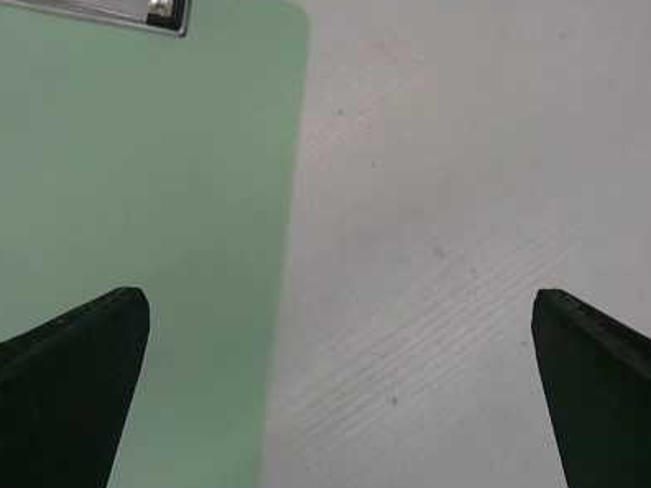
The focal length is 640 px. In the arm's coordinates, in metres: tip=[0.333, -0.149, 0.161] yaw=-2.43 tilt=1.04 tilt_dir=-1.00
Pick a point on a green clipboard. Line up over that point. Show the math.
Green clipboard: at (35, 161)
Where the gripper would land: (270, 311)
Error right in the picture ≈ -0.107 m
Error up in the picture ≈ 0.067 m
Picture right, in the arm's axes = (cos(yaw), sin(yaw)) = (cos(-2.43), sin(-2.43)) = (-0.757, -0.653)
Picture up, in the arm's axes = (-sin(yaw), cos(yaw)) = (0.653, -0.757)
Move = error right · picture right + error up · picture up = -0.107 · (-0.757, -0.653) + 0.067 · (0.653, -0.757) = (0.125, 0.019) m
Goal = tip + move = (0.333, -0.149) + (0.125, 0.019) = (0.458, -0.130) m
Distance to move = √(0.125² + 0.019²) = 0.126 m
Lined up before moving (within 0.02 m)? 0.126 ≥ 0.02, so no
